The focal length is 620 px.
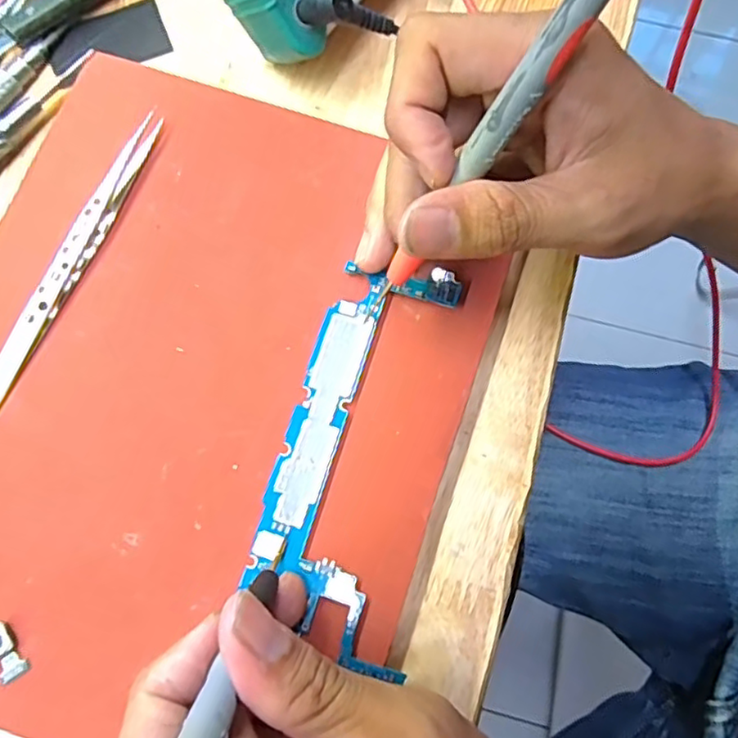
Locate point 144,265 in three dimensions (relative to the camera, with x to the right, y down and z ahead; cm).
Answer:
(-8.6, -4.0, 24.4)

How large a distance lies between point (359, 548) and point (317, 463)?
1.28 inches

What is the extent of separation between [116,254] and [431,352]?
0.419 feet

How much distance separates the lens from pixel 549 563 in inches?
14.78

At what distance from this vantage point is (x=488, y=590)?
0.710 ft

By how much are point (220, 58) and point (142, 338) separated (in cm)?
13.3

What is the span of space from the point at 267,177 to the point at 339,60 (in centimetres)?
7.1

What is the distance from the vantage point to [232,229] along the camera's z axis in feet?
0.808

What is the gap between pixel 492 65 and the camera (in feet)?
0.582

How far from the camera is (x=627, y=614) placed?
15.64 inches

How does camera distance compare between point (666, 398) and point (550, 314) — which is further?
point (666, 398)

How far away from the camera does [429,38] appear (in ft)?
0.571

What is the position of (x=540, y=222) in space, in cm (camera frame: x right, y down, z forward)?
(5.1, -4.3, 18.6)

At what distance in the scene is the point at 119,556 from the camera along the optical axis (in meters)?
0.216

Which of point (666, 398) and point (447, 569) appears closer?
point (447, 569)

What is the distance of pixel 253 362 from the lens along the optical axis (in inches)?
9.17

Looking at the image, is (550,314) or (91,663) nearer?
(91,663)

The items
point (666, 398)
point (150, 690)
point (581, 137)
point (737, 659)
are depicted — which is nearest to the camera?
point (150, 690)

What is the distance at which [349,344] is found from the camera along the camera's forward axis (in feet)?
0.759

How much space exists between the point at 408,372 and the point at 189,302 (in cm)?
8.7

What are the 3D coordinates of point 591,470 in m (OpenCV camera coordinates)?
(0.128, 0.059, 0.354)

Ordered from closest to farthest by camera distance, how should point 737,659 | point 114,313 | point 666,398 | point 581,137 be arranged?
point 581,137 < point 114,313 < point 737,659 < point 666,398

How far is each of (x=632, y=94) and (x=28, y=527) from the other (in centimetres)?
24.2
